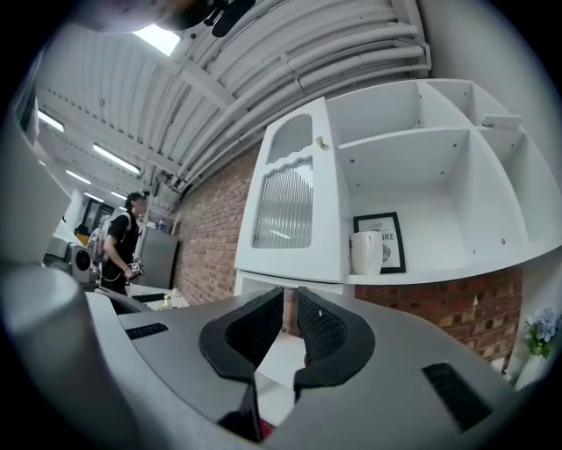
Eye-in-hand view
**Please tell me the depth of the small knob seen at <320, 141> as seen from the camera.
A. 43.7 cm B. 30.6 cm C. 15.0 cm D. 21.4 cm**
B.

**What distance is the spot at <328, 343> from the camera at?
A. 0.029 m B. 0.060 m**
B.

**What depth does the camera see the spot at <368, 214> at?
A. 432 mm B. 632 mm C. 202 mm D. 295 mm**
A.

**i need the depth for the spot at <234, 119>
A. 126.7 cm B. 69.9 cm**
A.

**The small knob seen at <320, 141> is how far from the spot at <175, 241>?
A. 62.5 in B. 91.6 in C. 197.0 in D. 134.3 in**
B.

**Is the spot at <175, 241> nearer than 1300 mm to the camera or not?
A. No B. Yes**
A.

